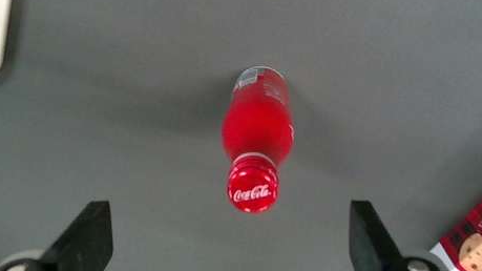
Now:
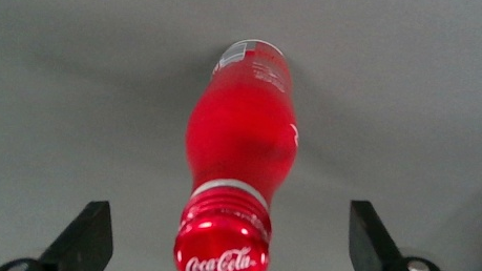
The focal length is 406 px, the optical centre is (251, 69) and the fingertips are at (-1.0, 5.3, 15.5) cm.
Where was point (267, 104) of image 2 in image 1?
[274, 112]
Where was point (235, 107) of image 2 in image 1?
[254, 114]
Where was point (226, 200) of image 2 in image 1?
[255, 161]
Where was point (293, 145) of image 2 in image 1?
[290, 138]
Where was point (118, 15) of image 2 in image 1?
[162, 47]
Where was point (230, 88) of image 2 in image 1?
[250, 102]
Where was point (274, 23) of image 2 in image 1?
[277, 55]
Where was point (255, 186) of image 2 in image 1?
[270, 157]
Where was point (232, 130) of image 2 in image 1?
[254, 127]
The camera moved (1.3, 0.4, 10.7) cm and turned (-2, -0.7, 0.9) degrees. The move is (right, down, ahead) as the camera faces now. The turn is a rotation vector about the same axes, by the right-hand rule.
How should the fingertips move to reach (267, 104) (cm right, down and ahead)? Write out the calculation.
Match in image 1: (274, 112)
Lens distortion: small
Corrected for the turn = (274, 112) rotated by (2, 0.7, -0.9) degrees = (279, 97)
Disparity in x = 279 - 267 = 12 px
Pixels from centre = 279 - 251 = 28 px
Depth = (focal length * move right - pixels from centre * move ahead) / disparity = (406 * 1.3 - 28 * 10.7) / 12 = (527.8 - 299.6) / 12 = 228.2 / 12 = 19.0 cm
Right of the camera = (x - centre x) * depth / focal length = (267 - 251) * 19.0 / 406 = 0.7 cm
Down from the camera = (y - centre y) * depth / focal length = (104 - 69) * 19.0 / 406 = 1.6 cm
From the fingertips = (right, down, depth) - fingertips = (0.7, 1.6, 19.0) - (-1.0, 5.3, 15.5) = (1.7, -3.7, 3.5) cm
Is that point where the fingertips would close? no
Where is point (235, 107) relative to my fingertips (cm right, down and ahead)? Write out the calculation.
Match in image 1: (254, 114)
Lens distortion: small, but the shift is too small to rely on once the turn is undone
Estimated depth: about 17.9 cm
Right of the camera = (x - centre x) * depth / focal length = (235 - 251) * 17.9 / 406 = -0.7 cm
Down from the camera = (y - centre y) * depth / focal length = (107 - 69) * 17.9 / 406 = 1.7 cm
From the fingertips = (right, down, depth) - fingertips = (-0.7, 1.7, 17.9) - (-1.0, 5.3, 15.5) = (0.3, -3.6, 2.4) cm
Is that point where the fingertips would close? no
